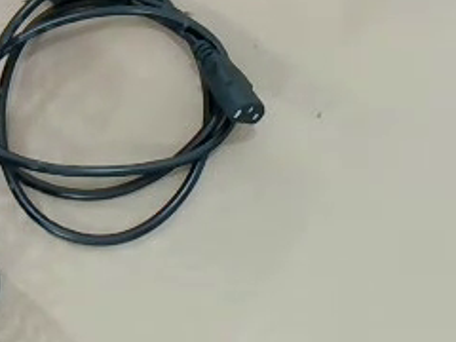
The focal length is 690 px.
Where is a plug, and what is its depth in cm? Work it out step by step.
Pixel: (228, 88)
Opposite edges: (200, 51), (256, 121)
Size in pixels = √((256 - 200)² + (121 - 51)²) = 90 px
Real size ≈ 5.1 cm
Distance from the camera = focal length × real size / size in pixels = 690 × 5.1 / 90 = 39.1 cm
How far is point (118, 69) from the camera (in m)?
0.422
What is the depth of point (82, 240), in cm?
40.2
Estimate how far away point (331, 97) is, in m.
0.409
